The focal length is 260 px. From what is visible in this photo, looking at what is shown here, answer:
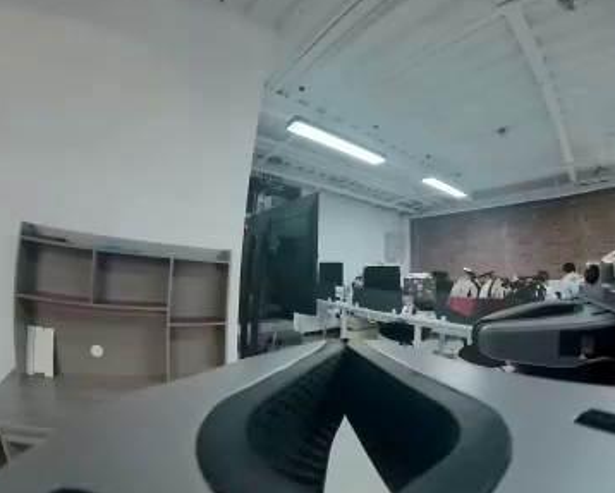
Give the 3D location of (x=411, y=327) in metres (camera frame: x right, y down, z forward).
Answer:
(1.243, 1.017, 2.983)

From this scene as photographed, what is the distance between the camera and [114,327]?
1034mm

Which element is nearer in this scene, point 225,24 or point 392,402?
point 392,402

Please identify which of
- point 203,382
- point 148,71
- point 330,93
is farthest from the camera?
point 330,93

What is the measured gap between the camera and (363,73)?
1.92 meters

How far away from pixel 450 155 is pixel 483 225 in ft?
6.44

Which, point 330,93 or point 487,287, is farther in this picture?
point 330,93

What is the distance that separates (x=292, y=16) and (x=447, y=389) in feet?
6.96

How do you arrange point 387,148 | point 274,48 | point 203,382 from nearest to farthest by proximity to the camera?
1. point 203,382
2. point 274,48
3. point 387,148

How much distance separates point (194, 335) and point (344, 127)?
262.9 cm

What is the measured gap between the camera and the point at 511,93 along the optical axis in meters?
1.76

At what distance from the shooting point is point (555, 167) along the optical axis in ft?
9.64

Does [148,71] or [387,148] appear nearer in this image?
[148,71]

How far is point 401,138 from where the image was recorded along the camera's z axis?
2.99 metres

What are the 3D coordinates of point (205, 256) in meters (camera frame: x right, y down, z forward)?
(-0.507, 0.058, 1.269)

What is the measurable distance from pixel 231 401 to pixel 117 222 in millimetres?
1289

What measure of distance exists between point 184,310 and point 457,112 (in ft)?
9.81

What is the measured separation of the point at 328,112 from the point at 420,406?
9.770 feet

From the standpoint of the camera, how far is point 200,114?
1244mm

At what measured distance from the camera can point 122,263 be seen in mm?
1064

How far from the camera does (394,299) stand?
2799 millimetres

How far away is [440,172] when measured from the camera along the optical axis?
388.5cm

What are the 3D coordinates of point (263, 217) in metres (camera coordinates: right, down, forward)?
(-0.335, -0.218, 1.957)
